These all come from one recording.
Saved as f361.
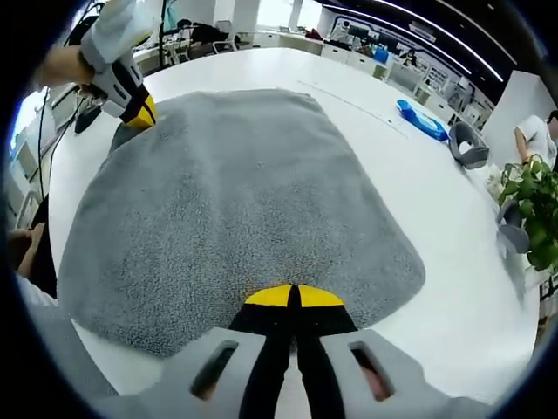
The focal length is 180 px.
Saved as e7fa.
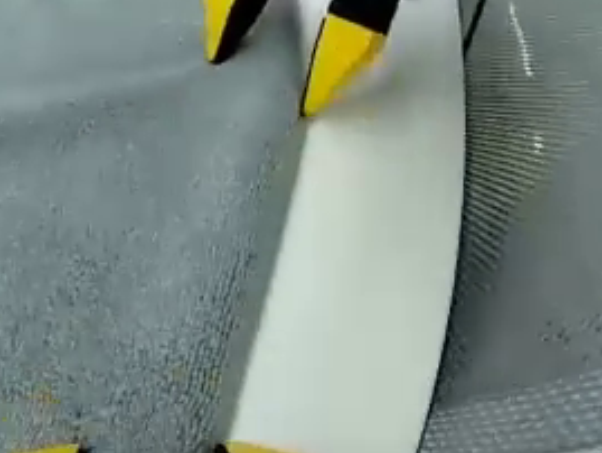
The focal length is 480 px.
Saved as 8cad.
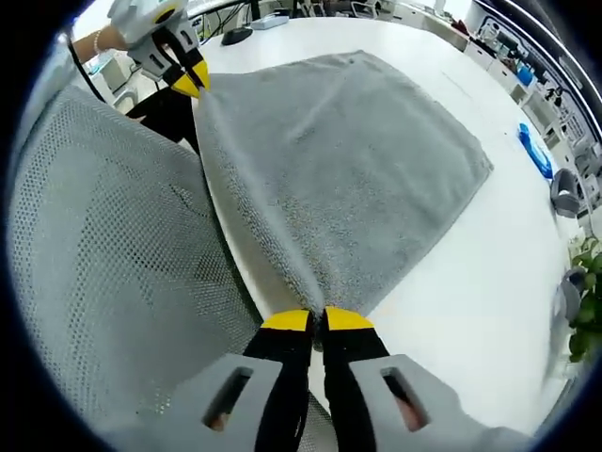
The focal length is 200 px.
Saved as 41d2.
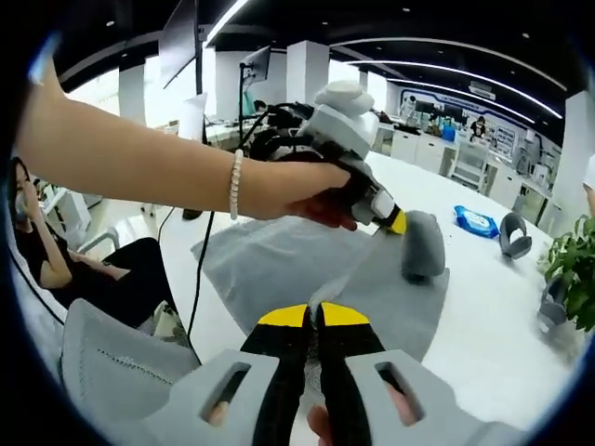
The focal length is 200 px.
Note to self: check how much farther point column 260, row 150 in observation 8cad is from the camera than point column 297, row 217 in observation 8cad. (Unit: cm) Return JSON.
{"answer_cm": 2.7}

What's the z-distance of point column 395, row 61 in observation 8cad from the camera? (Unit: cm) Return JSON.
{"answer_cm": 30.7}

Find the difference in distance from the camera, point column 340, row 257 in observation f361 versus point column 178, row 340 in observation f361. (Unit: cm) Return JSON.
{"answer_cm": 5.5}

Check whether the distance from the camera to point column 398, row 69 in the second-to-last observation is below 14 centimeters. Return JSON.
{"answer": false}

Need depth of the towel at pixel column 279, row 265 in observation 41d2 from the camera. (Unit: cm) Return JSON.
{"answer_cm": 37.5}

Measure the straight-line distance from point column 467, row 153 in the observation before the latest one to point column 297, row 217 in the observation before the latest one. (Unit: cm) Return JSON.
{"answer_cm": 27.2}

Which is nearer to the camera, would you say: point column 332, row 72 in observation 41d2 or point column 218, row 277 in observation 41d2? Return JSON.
{"answer": "point column 218, row 277 in observation 41d2"}

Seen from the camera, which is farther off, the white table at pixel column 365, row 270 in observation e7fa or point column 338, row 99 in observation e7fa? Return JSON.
{"answer": "point column 338, row 99 in observation e7fa"}

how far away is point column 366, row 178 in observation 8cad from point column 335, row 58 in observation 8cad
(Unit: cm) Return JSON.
{"answer_cm": 26.7}

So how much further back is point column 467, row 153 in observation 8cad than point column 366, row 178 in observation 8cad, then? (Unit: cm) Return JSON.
{"answer_cm": 3.3}

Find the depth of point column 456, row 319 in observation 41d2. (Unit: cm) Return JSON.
{"answer_cm": 24.5}

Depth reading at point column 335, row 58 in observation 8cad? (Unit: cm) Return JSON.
{"answer_cm": 27.2}

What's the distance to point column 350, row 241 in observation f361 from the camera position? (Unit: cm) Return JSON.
{"answer_cm": 14.0}

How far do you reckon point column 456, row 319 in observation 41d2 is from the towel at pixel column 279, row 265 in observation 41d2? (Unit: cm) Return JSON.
{"answer_cm": 36.4}

